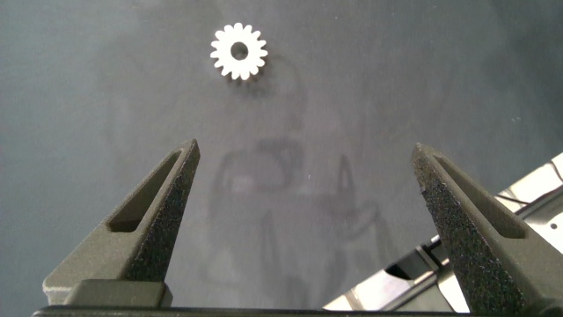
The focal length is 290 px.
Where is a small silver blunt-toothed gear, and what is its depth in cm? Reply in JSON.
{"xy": [239, 53], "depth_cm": 23.4}
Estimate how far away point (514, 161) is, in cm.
27.1
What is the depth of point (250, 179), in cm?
25.3
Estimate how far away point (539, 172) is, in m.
0.274
